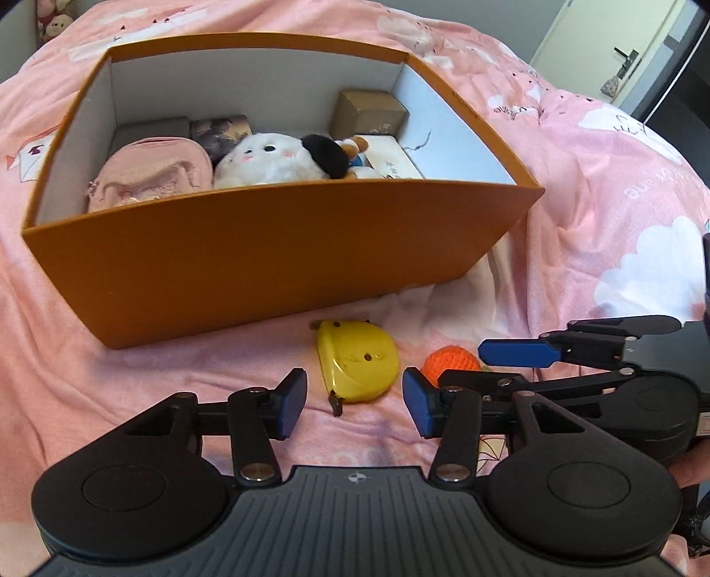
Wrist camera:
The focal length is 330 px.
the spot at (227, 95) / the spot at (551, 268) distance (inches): 13
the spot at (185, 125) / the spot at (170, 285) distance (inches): 7
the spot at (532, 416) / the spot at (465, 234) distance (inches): 6
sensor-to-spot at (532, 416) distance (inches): 3
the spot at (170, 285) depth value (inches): 5
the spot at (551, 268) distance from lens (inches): 10
